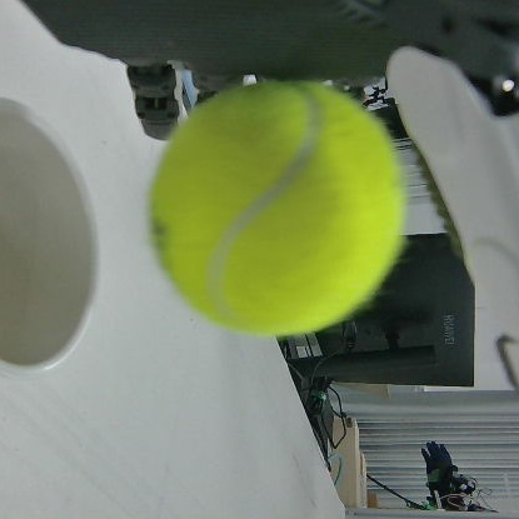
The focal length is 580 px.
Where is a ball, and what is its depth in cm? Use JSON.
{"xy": [280, 206], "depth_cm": 10.7}
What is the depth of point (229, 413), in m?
0.674
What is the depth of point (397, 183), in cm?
11.6
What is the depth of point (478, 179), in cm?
8.5
